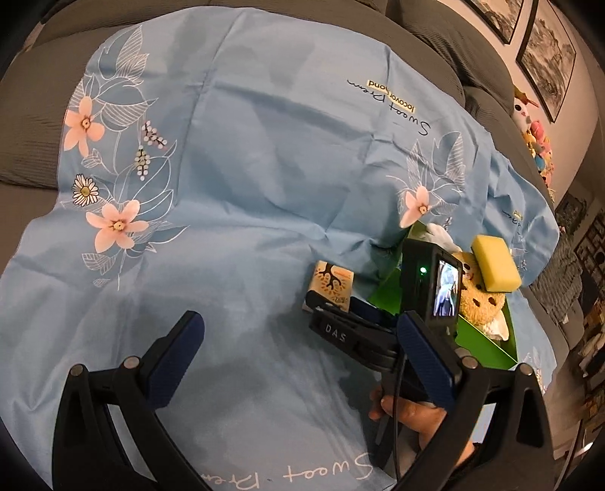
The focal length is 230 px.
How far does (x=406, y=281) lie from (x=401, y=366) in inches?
2.42

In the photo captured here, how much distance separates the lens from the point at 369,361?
14.2 cm

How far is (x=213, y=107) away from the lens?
0.259 meters

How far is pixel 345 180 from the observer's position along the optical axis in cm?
34.1

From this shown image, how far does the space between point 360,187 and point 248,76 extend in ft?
0.783

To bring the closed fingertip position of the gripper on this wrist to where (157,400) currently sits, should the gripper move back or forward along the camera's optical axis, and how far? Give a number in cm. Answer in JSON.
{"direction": "back", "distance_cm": 7.5}

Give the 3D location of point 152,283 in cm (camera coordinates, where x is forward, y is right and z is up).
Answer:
(21.4, -16.5, -4.0)

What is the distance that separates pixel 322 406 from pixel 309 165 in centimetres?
30.8

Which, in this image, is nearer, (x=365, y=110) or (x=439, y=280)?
(x=439, y=280)

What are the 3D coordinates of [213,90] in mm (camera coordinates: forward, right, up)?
(247, -123, 215)

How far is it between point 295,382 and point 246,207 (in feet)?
0.855

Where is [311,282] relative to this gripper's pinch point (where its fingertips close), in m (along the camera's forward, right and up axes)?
(0.155, 0.011, -0.009)

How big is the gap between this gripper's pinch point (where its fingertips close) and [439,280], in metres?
0.099

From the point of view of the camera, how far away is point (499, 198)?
1.461ft

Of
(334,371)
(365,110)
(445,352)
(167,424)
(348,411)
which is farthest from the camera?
(365,110)

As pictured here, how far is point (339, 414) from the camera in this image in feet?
0.598

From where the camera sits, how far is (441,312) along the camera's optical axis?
14.3 centimetres

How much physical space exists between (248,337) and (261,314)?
3.3 centimetres

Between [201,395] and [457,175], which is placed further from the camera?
[457,175]

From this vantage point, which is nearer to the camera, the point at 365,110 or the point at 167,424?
the point at 167,424

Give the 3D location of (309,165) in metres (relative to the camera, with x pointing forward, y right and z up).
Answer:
(0.324, 0.009, 0.119)

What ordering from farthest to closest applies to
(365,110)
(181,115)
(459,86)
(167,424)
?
1. (459,86)
2. (365,110)
3. (181,115)
4. (167,424)

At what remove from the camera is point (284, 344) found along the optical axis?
227 millimetres

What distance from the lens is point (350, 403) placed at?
0.638 ft

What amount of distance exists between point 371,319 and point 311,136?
0.257 metres

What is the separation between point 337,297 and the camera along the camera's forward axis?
27.3cm

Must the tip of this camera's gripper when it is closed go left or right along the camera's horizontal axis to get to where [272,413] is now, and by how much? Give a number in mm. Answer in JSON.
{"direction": "left", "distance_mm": 27}
